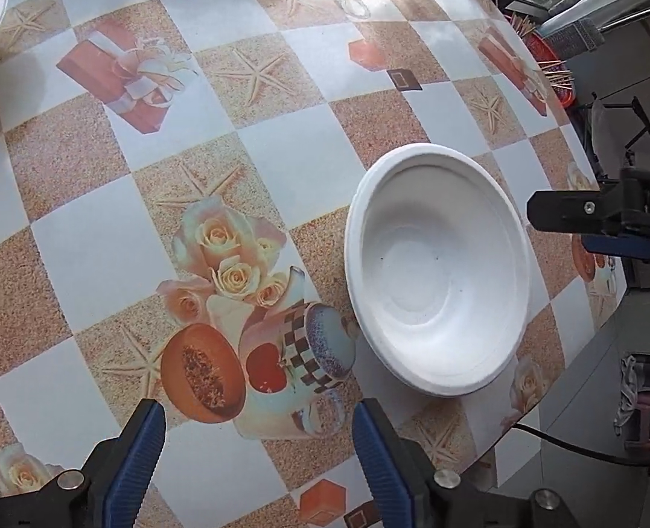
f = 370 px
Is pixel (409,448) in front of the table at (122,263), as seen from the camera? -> yep
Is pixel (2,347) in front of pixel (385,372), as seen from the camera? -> yep
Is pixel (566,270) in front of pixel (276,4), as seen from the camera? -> nope
